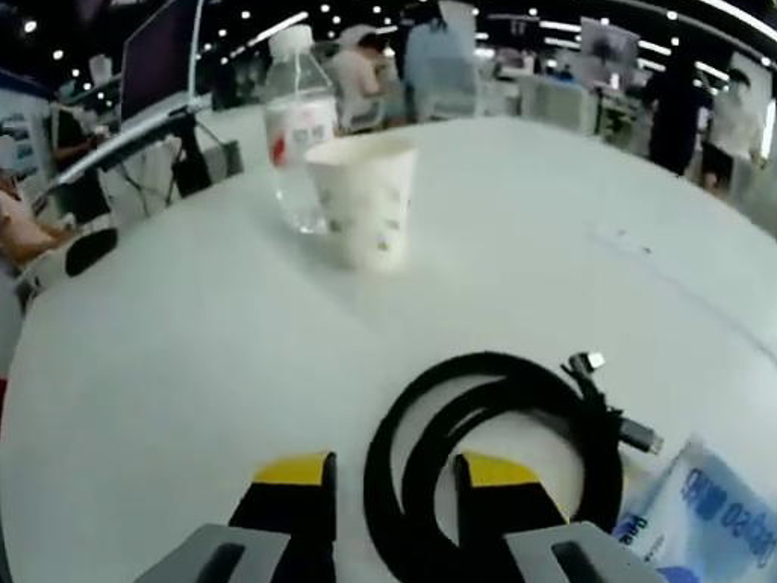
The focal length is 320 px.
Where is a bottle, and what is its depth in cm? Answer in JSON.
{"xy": [299, 93], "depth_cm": 18.2}
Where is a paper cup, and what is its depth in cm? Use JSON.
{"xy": [362, 176], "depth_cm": 16.6}
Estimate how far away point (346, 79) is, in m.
1.873
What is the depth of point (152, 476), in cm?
10.9
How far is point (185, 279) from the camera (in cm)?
22.6
